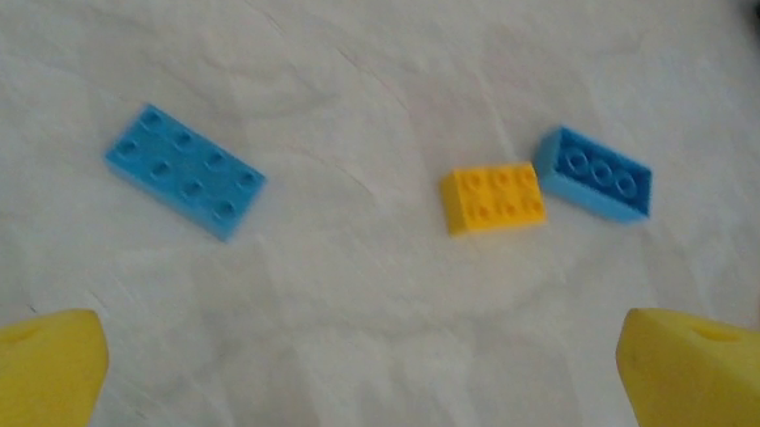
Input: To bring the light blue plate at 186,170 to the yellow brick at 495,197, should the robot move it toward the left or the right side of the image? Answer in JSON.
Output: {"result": "right"}
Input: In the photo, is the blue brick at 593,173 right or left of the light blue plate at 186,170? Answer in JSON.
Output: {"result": "right"}
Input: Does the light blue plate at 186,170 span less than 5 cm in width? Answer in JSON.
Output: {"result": true}
